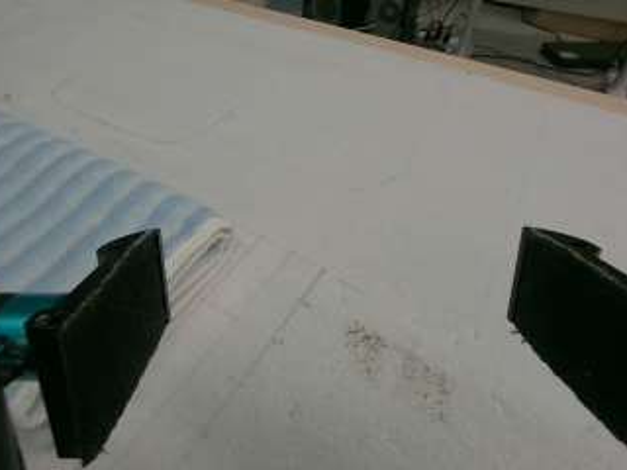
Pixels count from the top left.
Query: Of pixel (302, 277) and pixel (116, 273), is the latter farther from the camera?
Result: No.
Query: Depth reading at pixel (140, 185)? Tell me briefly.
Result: 24.4 centimetres, roughly.
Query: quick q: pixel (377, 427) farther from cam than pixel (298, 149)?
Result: No.
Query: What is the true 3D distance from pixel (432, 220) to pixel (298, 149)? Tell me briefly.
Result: My estimate is 10.0 centimetres.
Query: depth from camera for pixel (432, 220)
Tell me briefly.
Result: 24.4 centimetres or so.
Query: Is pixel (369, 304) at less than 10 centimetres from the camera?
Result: No.
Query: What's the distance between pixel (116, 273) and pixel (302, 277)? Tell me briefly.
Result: The distance is about 13.9 centimetres.
